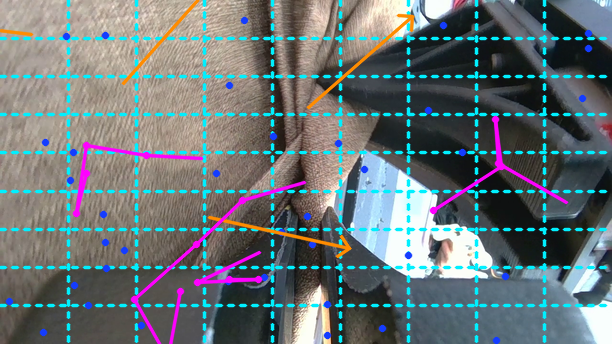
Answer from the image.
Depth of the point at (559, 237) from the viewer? About 10.0 cm
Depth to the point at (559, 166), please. About 7.2 cm
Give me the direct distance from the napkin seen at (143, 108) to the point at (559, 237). About 13.4 cm
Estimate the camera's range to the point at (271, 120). About 13.9 cm
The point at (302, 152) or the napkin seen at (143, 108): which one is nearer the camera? The napkin seen at (143, 108)
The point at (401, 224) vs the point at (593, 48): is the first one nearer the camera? No
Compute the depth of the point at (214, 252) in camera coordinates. About 11.1 cm
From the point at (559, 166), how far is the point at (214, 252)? About 10.5 cm
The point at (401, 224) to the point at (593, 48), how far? About 32.6 cm
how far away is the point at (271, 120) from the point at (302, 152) About 2.1 cm
